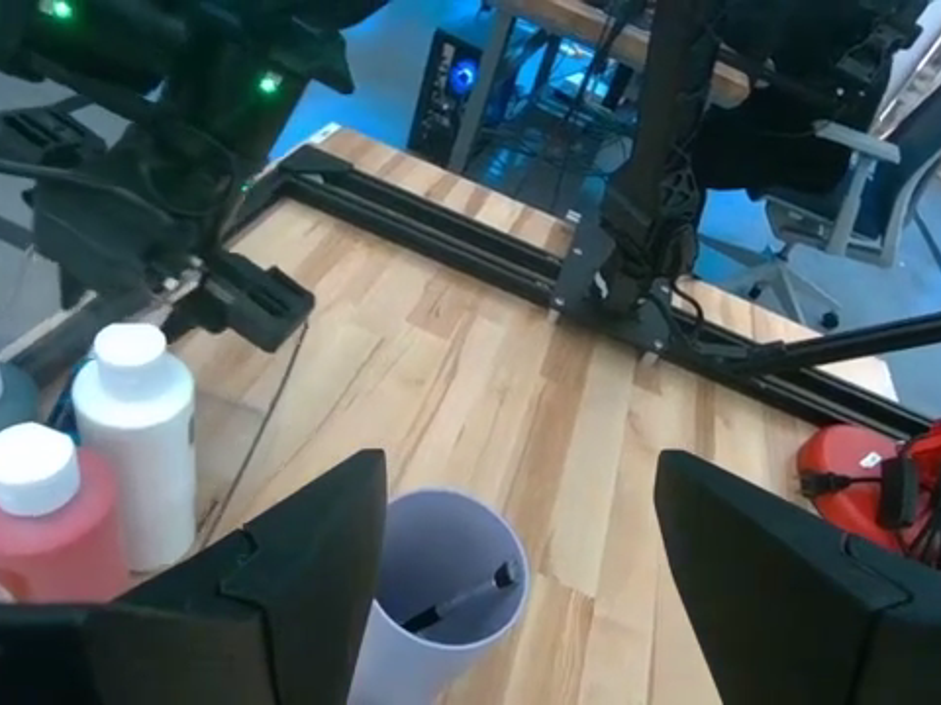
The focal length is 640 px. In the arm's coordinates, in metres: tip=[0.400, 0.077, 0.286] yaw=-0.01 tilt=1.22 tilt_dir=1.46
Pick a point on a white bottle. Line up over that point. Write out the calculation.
White bottle: pixel (134, 382)
Going straight down, the gripper lands: below the picture
Gap right in the picture ≈ -0.125 m
Gap up in the picture ≈ 0.126 m
Picture right, in the arm's axes = (cos(yaw), sin(yaw)) = (cos(-0.01), sin(-0.01)) = (1.000, -0.010)
Picture up, in the arm's axes = (-sin(yaw), cos(yaw)) = (0.010, 1.000)
Move = gap right * picture right + gap up * picture up = -0.125 * (1.000, -0.010) + 0.126 * (0.010, 1.000) = (-0.124, 0.127) m
New position = tip + move = (0.400, 0.077) + (-0.124, 0.127) = (0.276, 0.204) m
Distance to move = sqrt((-0.124)^2 + 0.127^2) = 0.177 m
Already lined up (within 0.02 m)? 0.177 >= 0.02, so no
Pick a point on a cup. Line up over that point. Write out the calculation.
Cup: pixel (447, 545)
Going straight down, the gripper lands: below the picture
Gap right in the picture ≈ 0.026 m
Gap up in the picture ≈ 0.110 m
Picture right, in the arm's axes = (cos(yaw), sin(yaw)) = (cos(-0.01), sin(-0.01)) = (1.000, -0.010)
Picture up, in the arm's axes = (-sin(yaw), cos(yaw)) = (0.010, 1.000)
Move = gap right * picture right + gap up * picture up = 0.026 * (1.000, -0.010) + 0.110 * (0.010, 1.000) = (0.027, 0.110) m
New position = tip + move = (0.400, 0.077) + (0.027, 0.110) = (0.427, 0.187) m
Distance to move = sqrt(0.027^2 + 0.110^2) = 0.113 m
Already lined up (within 0.02 m)? 0.113 >= 0.02, so no
